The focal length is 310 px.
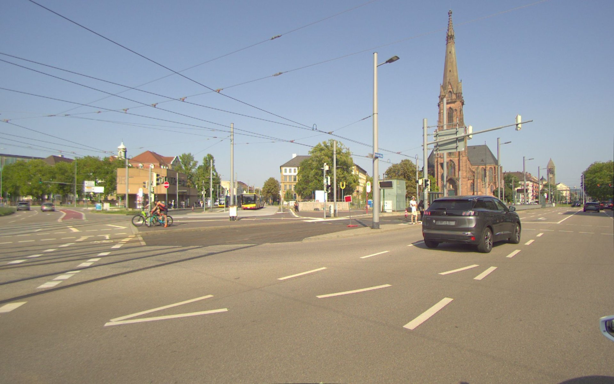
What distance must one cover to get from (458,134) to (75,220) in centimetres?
2917

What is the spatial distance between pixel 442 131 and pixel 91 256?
20.4 m

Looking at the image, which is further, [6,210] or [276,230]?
[6,210]

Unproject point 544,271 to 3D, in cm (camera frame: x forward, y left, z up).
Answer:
(667, -498, -157)

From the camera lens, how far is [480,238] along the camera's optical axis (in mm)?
8675

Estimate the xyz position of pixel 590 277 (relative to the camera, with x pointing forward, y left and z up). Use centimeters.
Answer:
(618, -552, -158)

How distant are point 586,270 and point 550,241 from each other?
4928 mm

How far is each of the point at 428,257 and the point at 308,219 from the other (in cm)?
1740

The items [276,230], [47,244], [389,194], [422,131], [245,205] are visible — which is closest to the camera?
[47,244]

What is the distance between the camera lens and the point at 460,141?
20.6 meters

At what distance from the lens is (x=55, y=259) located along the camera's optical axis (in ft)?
29.1

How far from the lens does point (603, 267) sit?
7118mm

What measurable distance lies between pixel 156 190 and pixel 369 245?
58347 mm

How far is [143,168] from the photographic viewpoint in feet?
197

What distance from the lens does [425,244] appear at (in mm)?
9685

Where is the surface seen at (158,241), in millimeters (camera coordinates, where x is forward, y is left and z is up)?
(12599, 6025, -1798)

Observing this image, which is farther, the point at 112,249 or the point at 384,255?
the point at 112,249

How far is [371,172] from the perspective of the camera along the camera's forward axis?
16.7 m

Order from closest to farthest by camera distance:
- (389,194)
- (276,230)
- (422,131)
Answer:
(276,230) → (422,131) → (389,194)

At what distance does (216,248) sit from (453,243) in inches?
287

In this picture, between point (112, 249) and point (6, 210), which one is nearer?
point (112, 249)

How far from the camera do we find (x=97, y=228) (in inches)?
691

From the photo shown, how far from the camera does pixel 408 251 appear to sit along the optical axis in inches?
376
